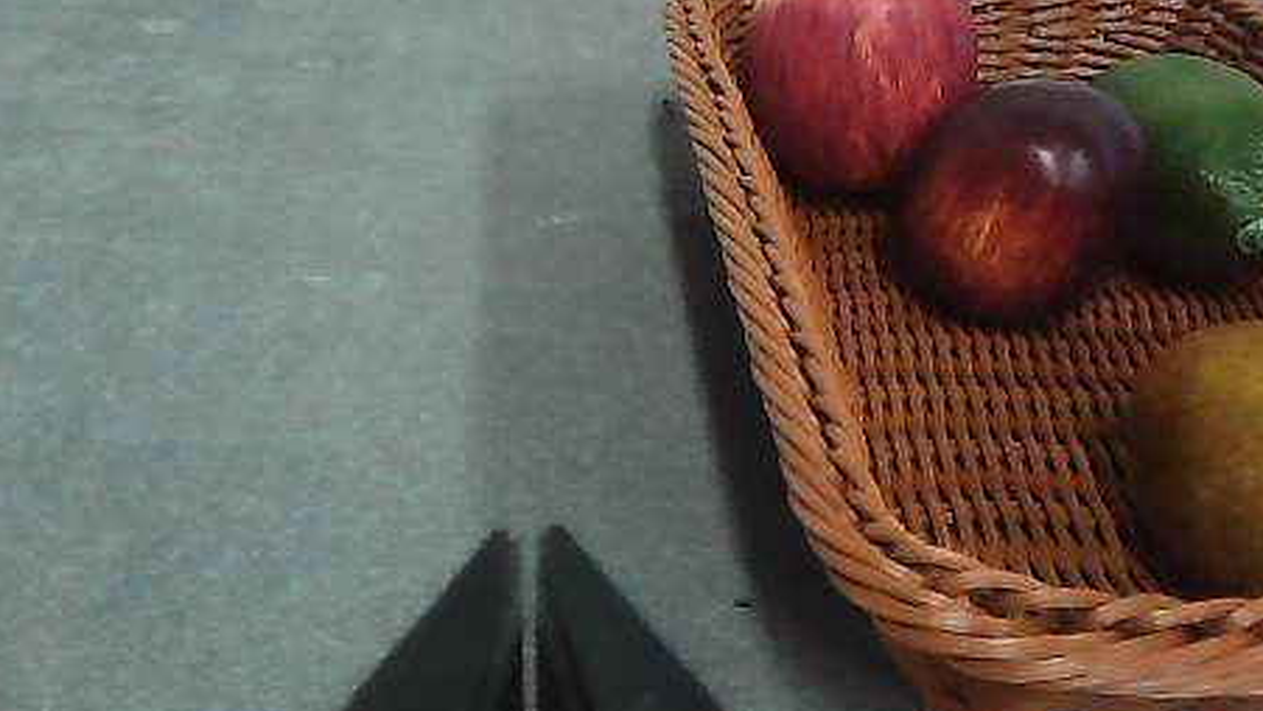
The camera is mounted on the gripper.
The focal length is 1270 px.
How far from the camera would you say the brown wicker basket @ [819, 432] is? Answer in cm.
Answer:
~22.4 cm
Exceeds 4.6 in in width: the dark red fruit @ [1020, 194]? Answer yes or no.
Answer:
no
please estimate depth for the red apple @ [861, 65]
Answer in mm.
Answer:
~358 mm
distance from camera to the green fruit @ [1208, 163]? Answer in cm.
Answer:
~33.4 cm
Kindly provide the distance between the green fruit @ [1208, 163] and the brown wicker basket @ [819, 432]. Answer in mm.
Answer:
~176 mm
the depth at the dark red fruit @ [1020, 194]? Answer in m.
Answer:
~0.314 m
